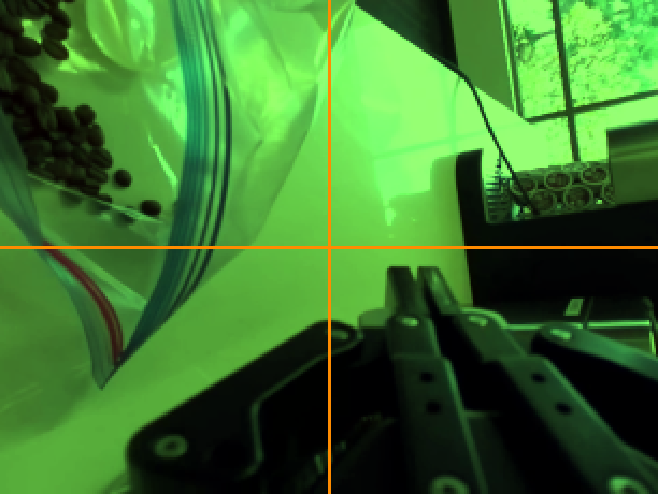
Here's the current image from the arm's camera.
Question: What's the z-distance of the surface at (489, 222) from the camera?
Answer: Roughly 75.5 cm.

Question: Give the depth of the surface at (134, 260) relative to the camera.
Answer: Its depth is about 24.0 cm.

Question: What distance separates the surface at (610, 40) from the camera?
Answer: 381.8 cm or so.

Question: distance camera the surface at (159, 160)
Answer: The camera is 26.0 cm from the surface at (159, 160).

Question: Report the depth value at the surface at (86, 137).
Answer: I'd estimate 22.2 cm.

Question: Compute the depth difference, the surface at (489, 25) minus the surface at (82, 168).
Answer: The surface at (489, 25) sits 381.9 cm further back.

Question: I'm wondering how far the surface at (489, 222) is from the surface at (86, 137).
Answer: Close to 63.6 cm.

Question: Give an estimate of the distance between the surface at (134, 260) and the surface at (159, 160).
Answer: That's roughly 5.5 cm.

